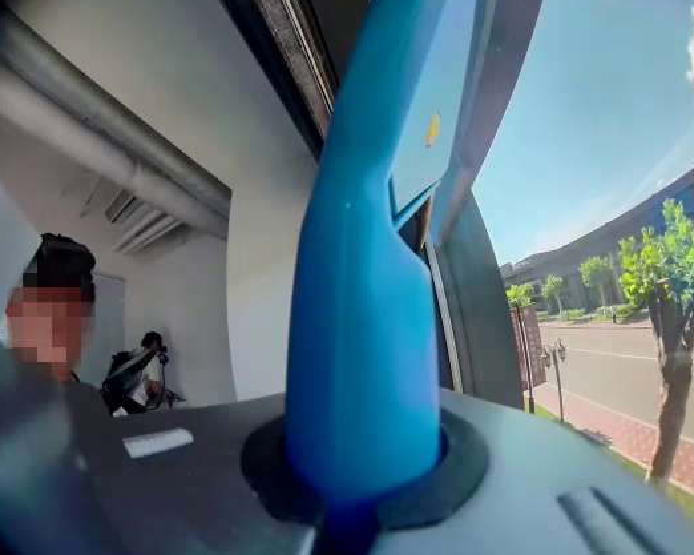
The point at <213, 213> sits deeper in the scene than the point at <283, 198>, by 47.3 cm.
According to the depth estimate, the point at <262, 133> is 30.8 cm from the camera.
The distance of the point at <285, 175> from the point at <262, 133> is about 9.9 cm.
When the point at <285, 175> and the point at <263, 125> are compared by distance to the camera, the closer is the point at <263, 125>.
